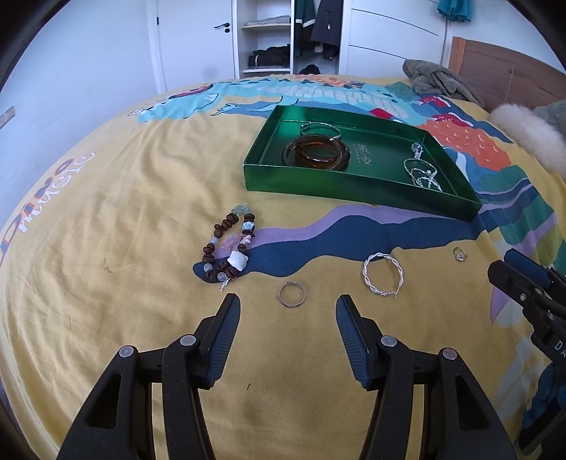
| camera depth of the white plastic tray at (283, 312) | White plastic tray not found. |
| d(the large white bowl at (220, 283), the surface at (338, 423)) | Not in view. |
| green tray position in the image | (354, 196) |
| estimated depth of the bedspread at (106, 230) | 19.6 centimeters. |
| depth to the surface at (169, 161) | 28.1 centimeters. |
| the surface at (217, 230) depth value | 19.4 centimeters. |
